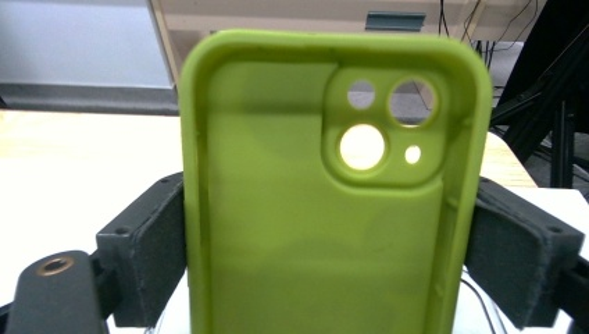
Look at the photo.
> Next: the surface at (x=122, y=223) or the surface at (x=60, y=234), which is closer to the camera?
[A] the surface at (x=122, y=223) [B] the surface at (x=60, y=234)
[A] the surface at (x=122, y=223)
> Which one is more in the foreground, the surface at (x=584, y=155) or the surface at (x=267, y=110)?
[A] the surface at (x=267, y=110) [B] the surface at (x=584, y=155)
[A] the surface at (x=267, y=110)
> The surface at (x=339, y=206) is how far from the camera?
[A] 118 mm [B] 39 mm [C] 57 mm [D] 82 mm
[D] 82 mm
